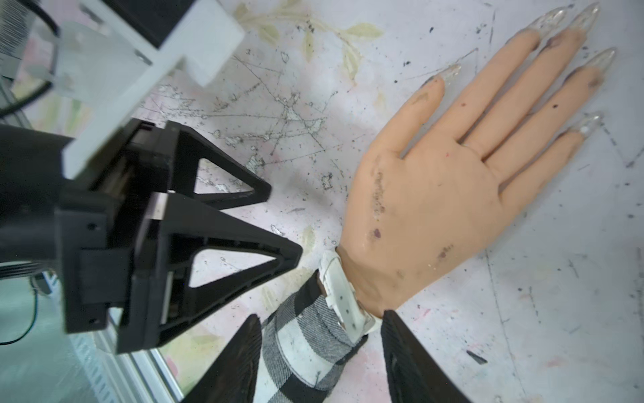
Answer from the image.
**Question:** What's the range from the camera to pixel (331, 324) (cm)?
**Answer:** 13.0 centimetres.

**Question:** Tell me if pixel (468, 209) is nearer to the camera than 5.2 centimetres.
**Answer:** No.

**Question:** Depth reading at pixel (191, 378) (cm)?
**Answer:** 24.2 centimetres.

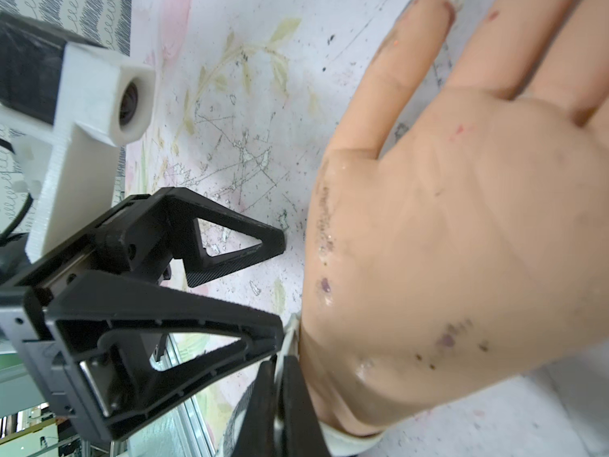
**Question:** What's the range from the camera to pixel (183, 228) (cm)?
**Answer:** 17.4 centimetres.

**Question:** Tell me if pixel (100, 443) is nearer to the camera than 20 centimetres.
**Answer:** Yes.

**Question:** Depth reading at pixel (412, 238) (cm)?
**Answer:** 7.7 centimetres.

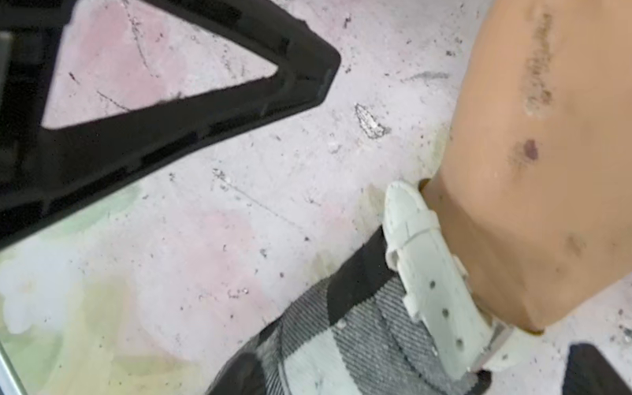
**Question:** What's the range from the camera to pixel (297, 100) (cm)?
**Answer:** 13.0 centimetres.

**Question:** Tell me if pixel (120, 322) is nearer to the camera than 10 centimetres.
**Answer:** No.

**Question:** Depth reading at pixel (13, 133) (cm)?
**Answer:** 9.7 centimetres.

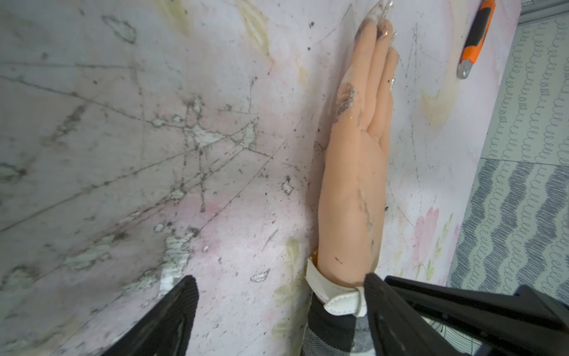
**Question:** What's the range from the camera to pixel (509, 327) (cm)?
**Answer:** 9.2 centimetres.

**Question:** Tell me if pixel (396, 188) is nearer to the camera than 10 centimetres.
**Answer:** No.

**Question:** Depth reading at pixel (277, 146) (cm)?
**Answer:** 12.9 centimetres.

